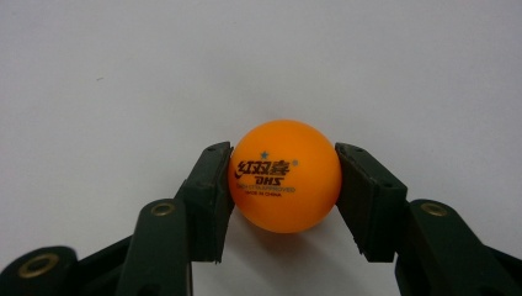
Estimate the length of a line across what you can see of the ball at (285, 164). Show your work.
True span: about 3.3 cm
Opposite edges: (285, 120), (285, 232)
Apparent span = 232 - 120 = 112 px
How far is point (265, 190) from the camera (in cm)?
7.0
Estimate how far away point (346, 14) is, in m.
0.17
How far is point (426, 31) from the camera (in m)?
0.17
